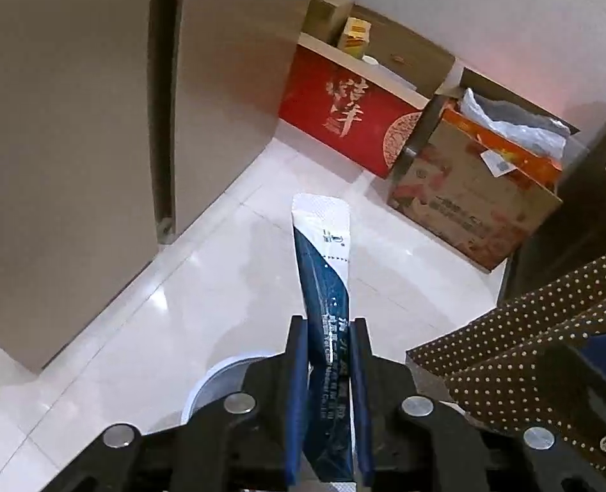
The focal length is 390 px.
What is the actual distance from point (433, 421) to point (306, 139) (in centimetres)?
121.1

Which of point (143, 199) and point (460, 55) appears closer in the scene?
point (143, 199)

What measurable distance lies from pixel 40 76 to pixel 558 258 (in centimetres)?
110.1

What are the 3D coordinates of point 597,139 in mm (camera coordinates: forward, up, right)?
(915, 318, 885)

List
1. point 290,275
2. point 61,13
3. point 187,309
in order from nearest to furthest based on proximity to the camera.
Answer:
point 61,13, point 187,309, point 290,275

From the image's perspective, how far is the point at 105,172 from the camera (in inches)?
21.13

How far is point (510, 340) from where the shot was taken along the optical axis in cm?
37.5

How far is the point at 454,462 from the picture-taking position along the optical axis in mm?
58

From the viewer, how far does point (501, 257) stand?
1042 mm

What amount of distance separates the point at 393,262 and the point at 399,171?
30.8cm

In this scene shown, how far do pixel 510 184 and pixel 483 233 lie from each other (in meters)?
0.183

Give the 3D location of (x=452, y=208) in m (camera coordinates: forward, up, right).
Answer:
(1.026, 0.102, 0.409)

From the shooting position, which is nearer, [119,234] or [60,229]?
[60,229]

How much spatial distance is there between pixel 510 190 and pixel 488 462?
3.238ft

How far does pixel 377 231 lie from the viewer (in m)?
1.085

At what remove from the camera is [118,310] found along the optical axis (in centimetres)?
78.5

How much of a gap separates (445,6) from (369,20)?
24.4 cm

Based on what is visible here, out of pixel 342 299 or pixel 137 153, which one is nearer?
pixel 342 299

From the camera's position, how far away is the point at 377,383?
0.085 metres

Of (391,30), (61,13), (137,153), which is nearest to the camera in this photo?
(61,13)

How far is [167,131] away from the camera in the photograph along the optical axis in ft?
2.249

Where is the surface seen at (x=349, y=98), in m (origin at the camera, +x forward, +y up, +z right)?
(1.064, 0.420, 0.128)

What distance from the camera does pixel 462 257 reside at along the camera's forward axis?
43.62 inches
